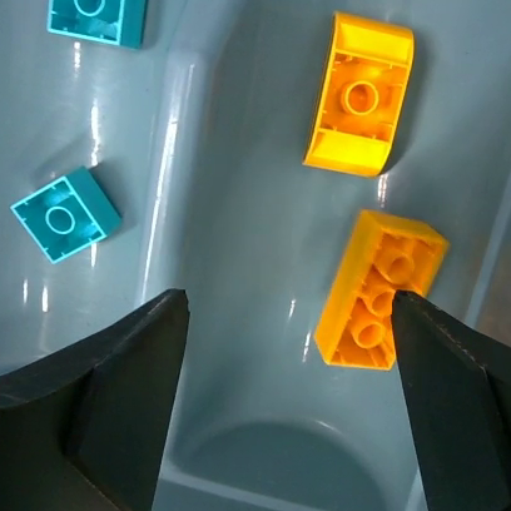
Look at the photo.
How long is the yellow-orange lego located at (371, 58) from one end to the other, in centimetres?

5.9

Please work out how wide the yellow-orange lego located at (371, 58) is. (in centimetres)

3.1

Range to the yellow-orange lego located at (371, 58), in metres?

0.186

